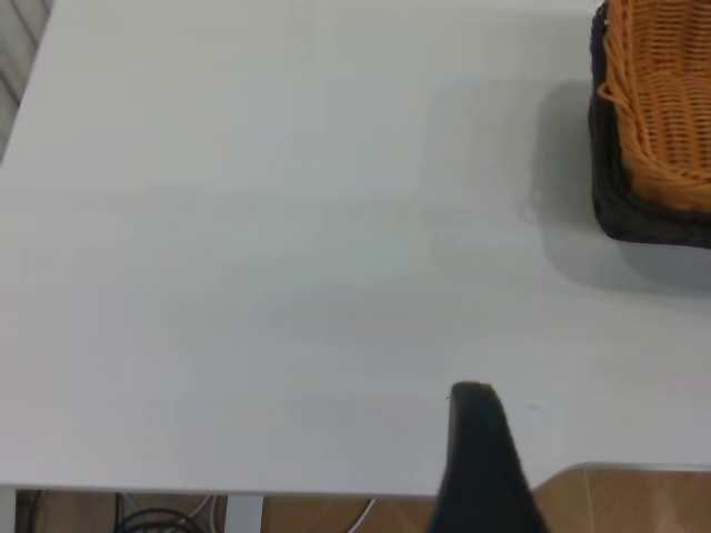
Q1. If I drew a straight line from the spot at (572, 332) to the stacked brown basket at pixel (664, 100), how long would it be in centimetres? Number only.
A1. 22.3

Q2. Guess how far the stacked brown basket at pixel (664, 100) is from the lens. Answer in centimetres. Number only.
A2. 57.3

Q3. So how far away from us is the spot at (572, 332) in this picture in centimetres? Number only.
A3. 50.2

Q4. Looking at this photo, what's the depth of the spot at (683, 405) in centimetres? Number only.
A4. 48.1

